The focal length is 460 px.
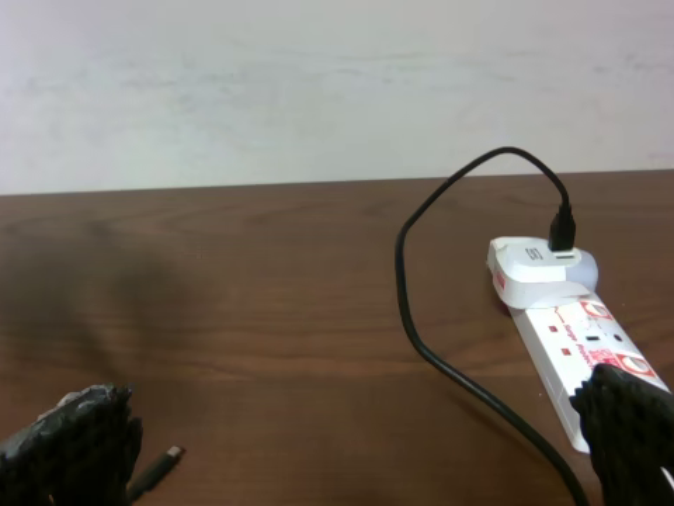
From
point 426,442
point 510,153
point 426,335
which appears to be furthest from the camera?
point 510,153

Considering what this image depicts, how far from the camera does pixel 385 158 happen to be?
58.9 cm

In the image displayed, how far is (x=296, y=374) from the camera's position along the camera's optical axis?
1.058ft

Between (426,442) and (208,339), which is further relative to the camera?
(208,339)

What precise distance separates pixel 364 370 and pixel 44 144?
548mm

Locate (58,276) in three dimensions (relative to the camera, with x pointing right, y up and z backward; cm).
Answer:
(-27.8, -2.3, -45.5)

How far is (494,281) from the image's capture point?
34.9cm

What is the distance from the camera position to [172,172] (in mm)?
616

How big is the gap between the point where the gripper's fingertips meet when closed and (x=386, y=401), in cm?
21.3

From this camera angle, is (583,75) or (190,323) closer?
(190,323)

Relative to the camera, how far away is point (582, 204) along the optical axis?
0.509 metres

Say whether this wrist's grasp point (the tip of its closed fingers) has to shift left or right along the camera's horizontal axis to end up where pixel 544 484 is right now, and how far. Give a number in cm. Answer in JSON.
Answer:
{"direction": "right", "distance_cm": 11.0}

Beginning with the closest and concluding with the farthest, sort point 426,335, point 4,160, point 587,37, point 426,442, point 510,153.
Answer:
point 426,442 → point 426,335 → point 587,37 → point 510,153 → point 4,160

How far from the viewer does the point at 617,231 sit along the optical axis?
45.6 cm

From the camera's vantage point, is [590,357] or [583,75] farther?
[583,75]

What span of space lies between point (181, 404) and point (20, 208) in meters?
0.463

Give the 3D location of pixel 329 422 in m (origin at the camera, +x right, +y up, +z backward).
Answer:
(-0.005, -0.106, -0.286)

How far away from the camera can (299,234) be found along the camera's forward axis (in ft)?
1.628

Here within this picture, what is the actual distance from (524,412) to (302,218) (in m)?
0.321

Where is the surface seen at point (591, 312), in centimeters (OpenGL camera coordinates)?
(17.5, -4.1, -31.0)

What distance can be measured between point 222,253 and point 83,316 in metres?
0.139

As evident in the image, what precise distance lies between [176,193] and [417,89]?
0.340 metres

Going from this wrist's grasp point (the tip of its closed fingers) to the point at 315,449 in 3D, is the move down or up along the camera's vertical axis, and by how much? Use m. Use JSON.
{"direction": "down", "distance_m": 0.082}

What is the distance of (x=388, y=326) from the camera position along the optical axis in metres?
0.358

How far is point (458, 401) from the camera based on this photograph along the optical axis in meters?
0.292

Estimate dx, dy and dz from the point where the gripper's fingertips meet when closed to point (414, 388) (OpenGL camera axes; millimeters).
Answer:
(51, -56, -209)

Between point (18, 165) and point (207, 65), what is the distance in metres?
0.311
